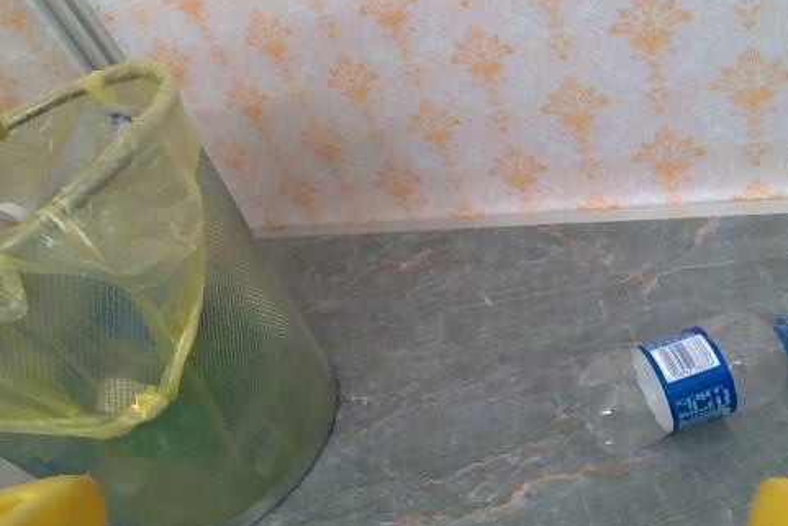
Estimate the distance from the fingertips to the bin at (118, 340).

Around 29.1 centimetres

From the jaws, how far left or right is the translucent yellow bag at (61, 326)?

Left 18.0 centimetres

In this wrist-cam shot, is the blue-capped bottle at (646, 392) on the left or the right side of the fingers?

Right

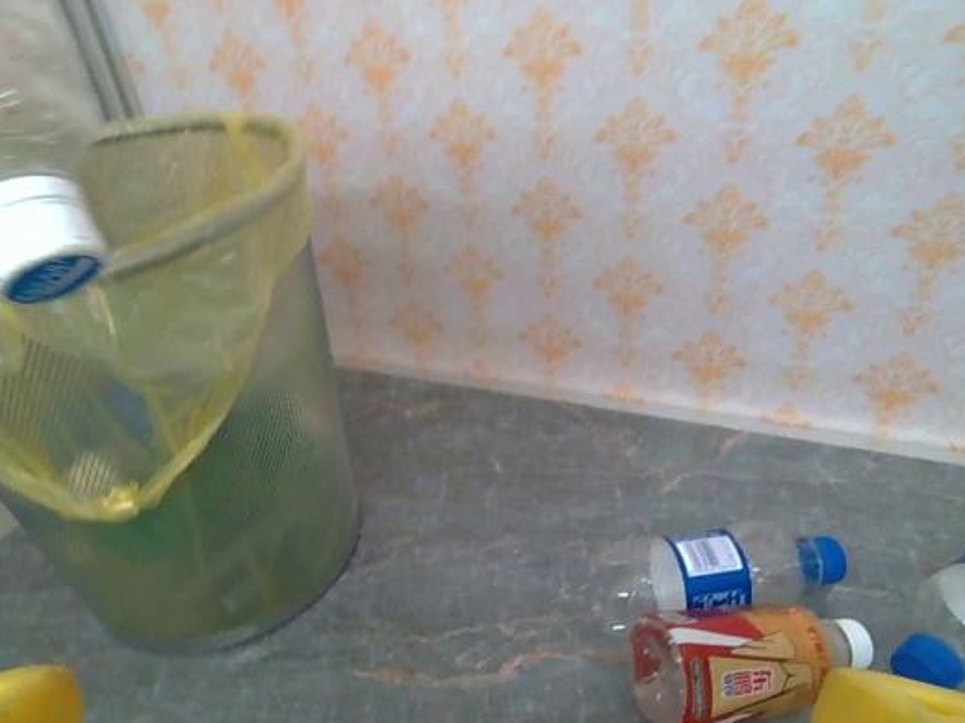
Estimate the distance from the fingertips to the white cap at (28, 234).

Around 16.0 centimetres

From the jaws, how far left or right is the blue-capped bottle at (743, 566)?

Right 17.4 centimetres

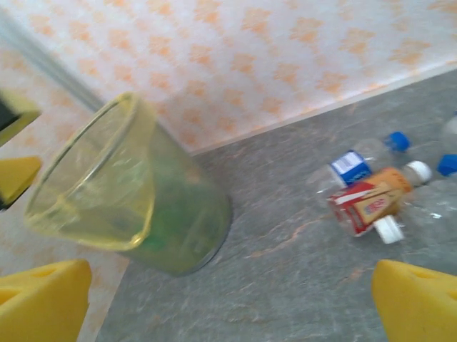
Estimate the distance from the fingertips to the blue label.

Around 35.4 centimetres

From the jaws, how far left or right is the white cap at (388, 228)?

Right 18.5 centimetres

